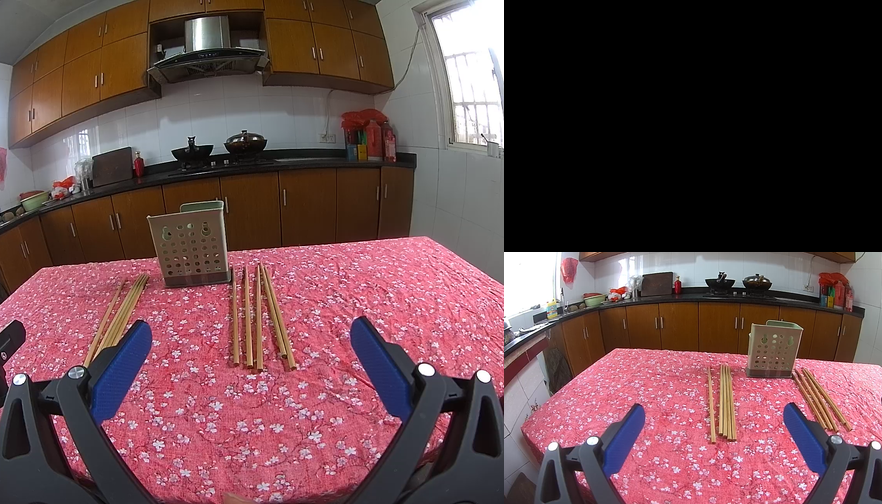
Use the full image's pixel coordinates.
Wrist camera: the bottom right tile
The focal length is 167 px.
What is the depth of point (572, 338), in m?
1.122
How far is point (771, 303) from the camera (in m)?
1.431
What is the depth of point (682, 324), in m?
1.542
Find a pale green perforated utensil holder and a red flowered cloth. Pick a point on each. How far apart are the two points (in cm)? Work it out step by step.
Pale green perforated utensil holder: at (773, 351), depth ≈ 40.4 cm
Red flowered cloth: at (666, 399), depth ≈ 34.0 cm
Gap in the image plane ≈ 27.2 cm
Depth gap = 40.4 - 34.0 = 6.4 cm
Distance = √(gap in the image plane² + depth gap²) = √(27.2² + 6.4²) = 27.9 cm
